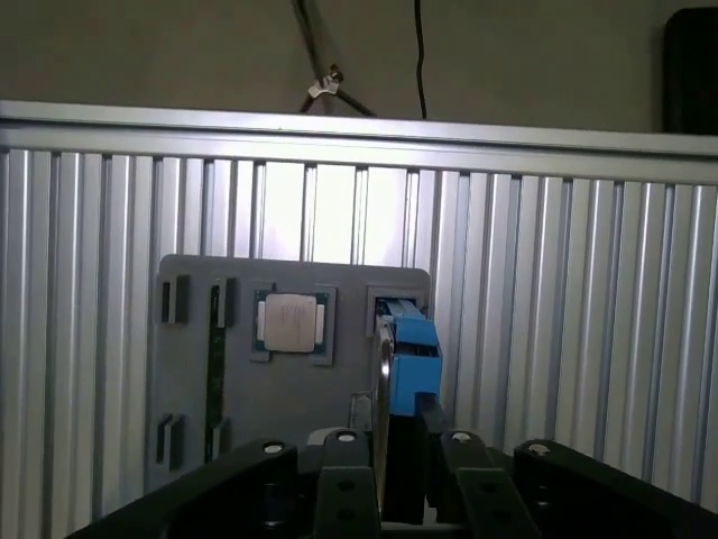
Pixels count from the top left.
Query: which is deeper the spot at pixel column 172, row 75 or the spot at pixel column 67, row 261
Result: Looks like the spot at pixel column 172, row 75.
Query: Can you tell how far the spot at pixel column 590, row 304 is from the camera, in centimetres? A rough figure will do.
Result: About 34 cm.
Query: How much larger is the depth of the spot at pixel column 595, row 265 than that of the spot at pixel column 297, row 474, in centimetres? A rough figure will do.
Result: Estimated 23 cm.
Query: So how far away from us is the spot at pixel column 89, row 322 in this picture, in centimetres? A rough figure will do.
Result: I'd estimate 34 cm.
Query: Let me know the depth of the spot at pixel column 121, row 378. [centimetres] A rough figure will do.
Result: The spot at pixel column 121, row 378 sits about 35 cm away.
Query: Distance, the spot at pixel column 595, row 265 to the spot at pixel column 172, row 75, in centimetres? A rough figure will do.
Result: Estimated: 109 cm.
